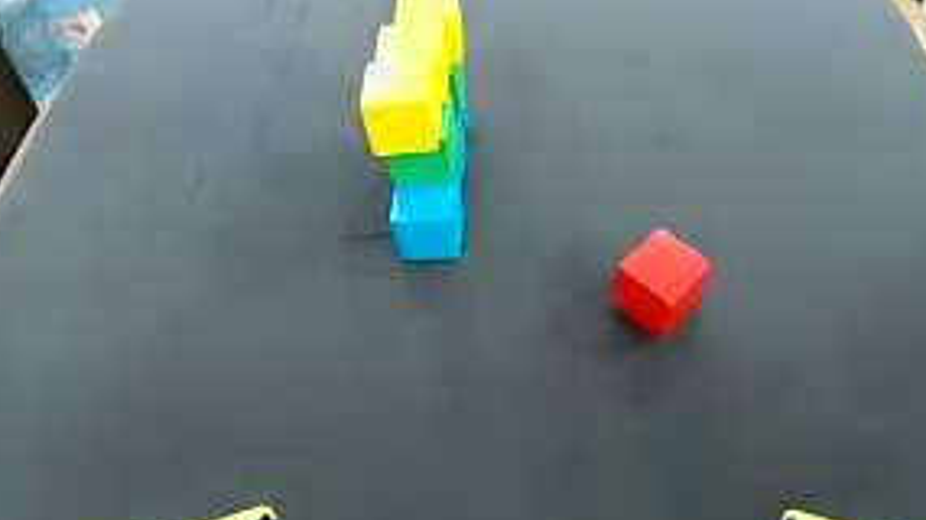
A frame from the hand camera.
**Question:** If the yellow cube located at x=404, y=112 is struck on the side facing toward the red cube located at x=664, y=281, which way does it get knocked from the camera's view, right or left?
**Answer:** left

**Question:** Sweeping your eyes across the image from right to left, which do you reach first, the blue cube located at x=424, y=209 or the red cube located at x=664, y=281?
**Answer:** the red cube

